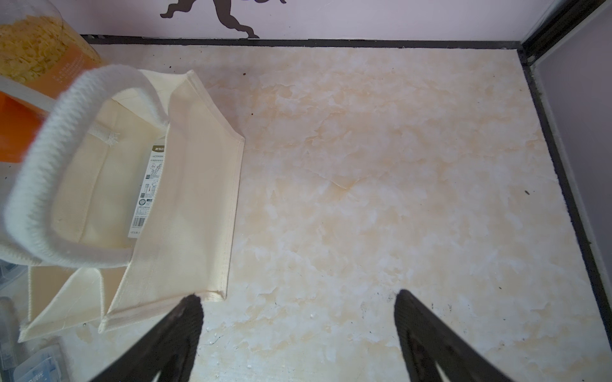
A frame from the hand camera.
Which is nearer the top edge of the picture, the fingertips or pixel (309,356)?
the fingertips
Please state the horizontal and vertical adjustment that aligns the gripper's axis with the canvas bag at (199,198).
left: 122 mm, then down: 39 mm
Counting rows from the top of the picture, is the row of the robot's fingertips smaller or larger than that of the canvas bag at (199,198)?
larger
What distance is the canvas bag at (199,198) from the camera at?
256 mm
